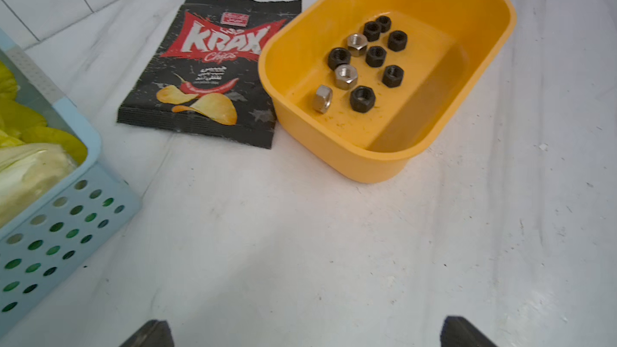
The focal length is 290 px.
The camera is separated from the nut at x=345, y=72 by 0.309m.
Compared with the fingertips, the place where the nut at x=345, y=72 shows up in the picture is higher.
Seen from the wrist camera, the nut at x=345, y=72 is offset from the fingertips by 0.055m right.
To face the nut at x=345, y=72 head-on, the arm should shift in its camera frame up.
